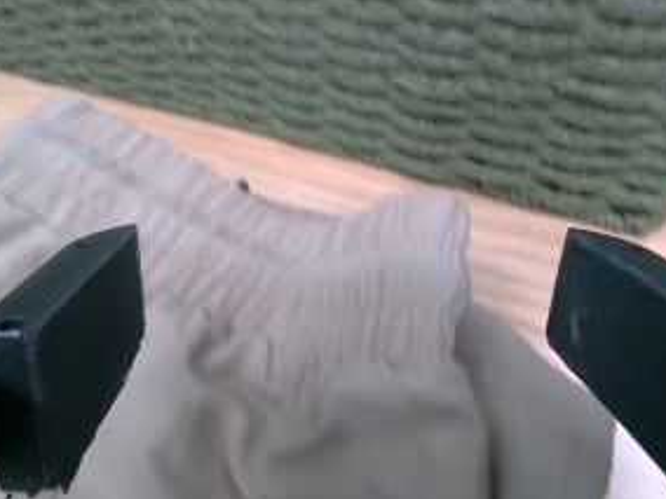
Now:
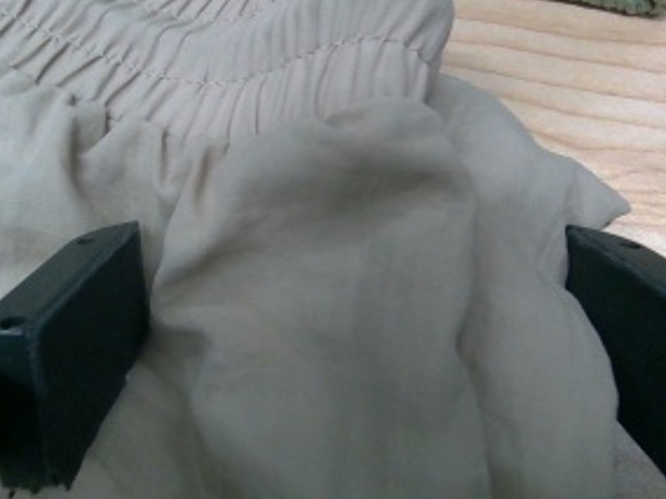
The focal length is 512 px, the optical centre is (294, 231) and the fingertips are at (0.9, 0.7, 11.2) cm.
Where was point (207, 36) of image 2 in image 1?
[298, 268]
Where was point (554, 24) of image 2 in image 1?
[558, 236]
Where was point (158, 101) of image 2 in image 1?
[264, 318]
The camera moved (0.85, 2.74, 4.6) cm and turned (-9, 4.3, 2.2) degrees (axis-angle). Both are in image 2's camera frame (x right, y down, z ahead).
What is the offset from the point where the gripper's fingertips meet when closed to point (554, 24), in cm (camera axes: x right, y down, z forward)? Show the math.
In image 1: (558, 236)
Lens distortion: small
Corrected for the turn = (558, 236) rotated by (9, -4.3, -2.2) degrees = (512, 147)
Shift in y = 147 − 24 = 123 px
Pixels from centre = 147 − 231 = -84 px
Depth = (focal length × move down − pixels from centre × move ahead) ÷ shift = (512 × 2.74 − (-84) × 4.6) ÷ 123 = (1402.88 − (-386.4)) ÷ 123 = 1789.28 ÷ 123 = 14.5 cm
Right of the camera = (x − centre x) × depth ÷ focal length = (554 − 294) × 14.5 ÷ 512 = 7.4 cm
Down from the camera = (y − centre y) × depth ÷ focal length = (24 − 231) × 14.5 ÷ 512 = -5.9 cm
Offset = (right, down, depth) − fingertips = (7.4, -5.9, 14.5) − (0.9, 0.7, 11.2) = (6.5, -6.6, 3.3) cm
Is that point where the fingertips would close? no
